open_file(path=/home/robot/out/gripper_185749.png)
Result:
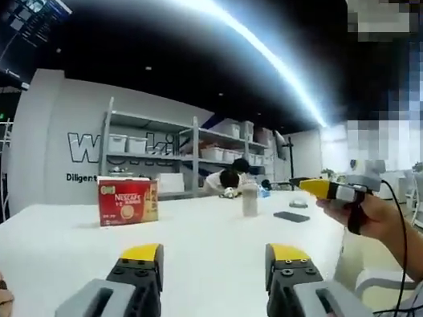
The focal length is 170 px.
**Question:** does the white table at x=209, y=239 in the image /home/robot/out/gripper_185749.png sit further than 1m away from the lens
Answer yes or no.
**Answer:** No

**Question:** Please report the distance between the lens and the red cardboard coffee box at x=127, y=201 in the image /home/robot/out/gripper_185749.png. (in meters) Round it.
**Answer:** 0.56m

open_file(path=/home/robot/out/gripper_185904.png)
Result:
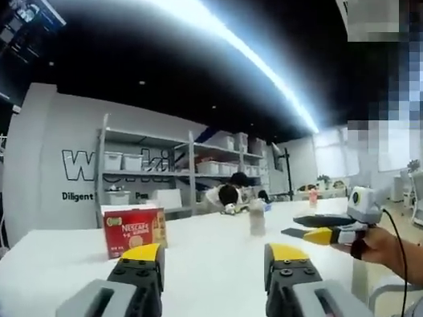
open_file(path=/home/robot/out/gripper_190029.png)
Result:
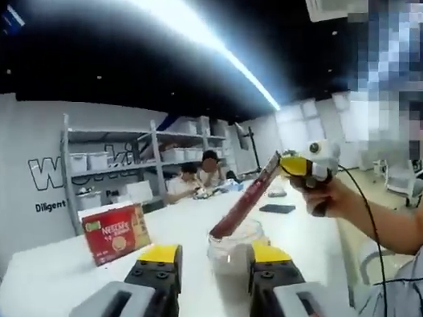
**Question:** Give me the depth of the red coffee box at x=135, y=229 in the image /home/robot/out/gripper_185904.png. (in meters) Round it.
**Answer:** 0.52m

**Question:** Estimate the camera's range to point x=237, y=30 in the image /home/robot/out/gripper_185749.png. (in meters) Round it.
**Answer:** 1.56m

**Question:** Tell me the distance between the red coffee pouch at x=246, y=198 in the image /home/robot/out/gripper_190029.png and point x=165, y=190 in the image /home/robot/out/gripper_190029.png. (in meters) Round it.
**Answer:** 2.64m

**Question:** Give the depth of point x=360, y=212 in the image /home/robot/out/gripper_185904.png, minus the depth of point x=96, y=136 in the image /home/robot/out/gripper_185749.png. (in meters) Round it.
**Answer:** -2.09m

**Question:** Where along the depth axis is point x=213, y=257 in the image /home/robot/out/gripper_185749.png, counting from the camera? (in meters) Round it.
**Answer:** 0.32m

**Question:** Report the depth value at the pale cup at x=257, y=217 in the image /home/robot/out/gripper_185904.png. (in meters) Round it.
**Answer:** 0.72m

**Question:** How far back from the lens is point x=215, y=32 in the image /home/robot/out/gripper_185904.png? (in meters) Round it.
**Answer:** 1.50m

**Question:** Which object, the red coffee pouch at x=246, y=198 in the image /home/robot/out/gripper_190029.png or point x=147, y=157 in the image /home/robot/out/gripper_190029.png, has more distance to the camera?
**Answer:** Point x=147, y=157 in the image /home/robot/out/gripper_190029.png

